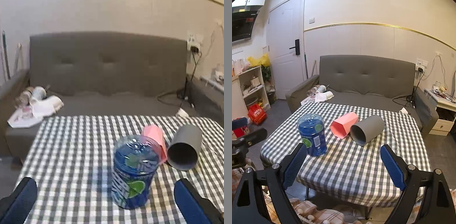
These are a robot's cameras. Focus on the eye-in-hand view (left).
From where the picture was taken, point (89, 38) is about 113.1 cm away.
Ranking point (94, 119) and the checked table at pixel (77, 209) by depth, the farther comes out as point (94, 119).
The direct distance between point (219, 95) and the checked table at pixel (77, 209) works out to 128.8 cm.
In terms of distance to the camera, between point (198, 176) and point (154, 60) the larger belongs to point (154, 60).
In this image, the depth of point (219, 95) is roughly 115.8 cm.
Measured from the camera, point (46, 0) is 104.1 cm away.
